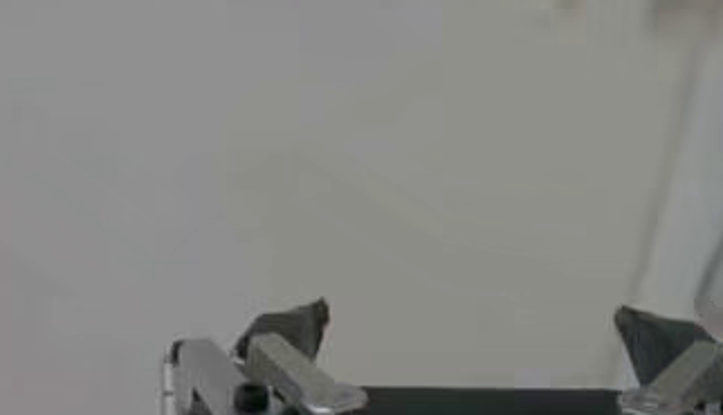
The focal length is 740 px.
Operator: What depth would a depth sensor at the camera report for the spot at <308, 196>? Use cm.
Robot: 64 cm.
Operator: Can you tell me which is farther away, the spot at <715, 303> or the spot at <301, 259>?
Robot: The spot at <301, 259>.
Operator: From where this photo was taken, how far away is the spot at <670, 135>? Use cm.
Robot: 60 cm.
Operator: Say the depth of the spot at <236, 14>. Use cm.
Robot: 61 cm.
